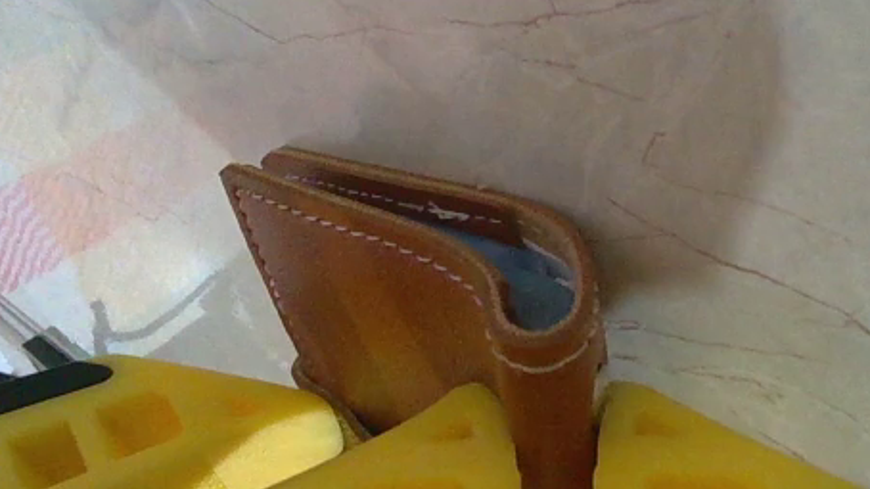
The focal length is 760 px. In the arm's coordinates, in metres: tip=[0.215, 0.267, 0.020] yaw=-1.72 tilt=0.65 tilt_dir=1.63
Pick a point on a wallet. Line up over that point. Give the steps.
Wallet: pixel (414, 286)
Going straight down, the gripper lands at: (608, 368)
Gap right in the image ≈ -0.018 m
Gap up in the image ≈ 0.018 m
Image right, in the arm's axes = (cos(yaw), sin(yaw)) = (cos(-1.72), sin(-1.72)) = (-0.149, -0.989)
Image up, in the arm's axes = (-sin(yaw), cos(yaw)) = (0.989, -0.149)
Move = gap right × image right + gap up × image up = -0.018 × (-0.149, -0.989) + 0.018 × (0.989, -0.149) = (0.020, 0.015) m
Goal = tip + move = (0.215, 0.267) + (0.020, 0.015) = (0.235, 0.282) m
Length of the move = √(0.020² + 0.015²) = 0.025 m
Lined up to begin with (within 0.02 m)? 0.025 ≥ 0.02, so no
